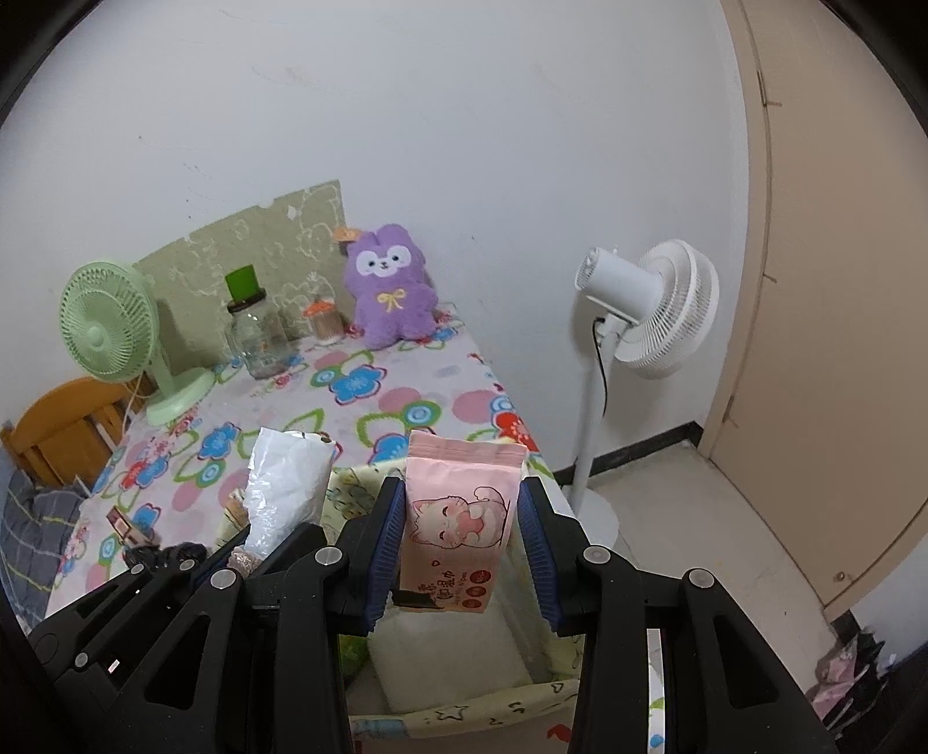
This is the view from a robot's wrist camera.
With the white floor fan as reference, camera depth of the pink tissue pack: closer.
Looking at the image, the pink tissue pack is positioned relative to the purple plush bunny in this vertical direction: down.
direction to move the purple plush bunny to reach the white floor fan, left or right: right
Left/right direction to push the pink tissue pack to the white floor fan: right.
Pushing the purple plush bunny to the pink tissue pack moves it, in depth from the camera, closer
Toward the white floor fan, the pink tissue pack must move in the image in this vertical direction: up.
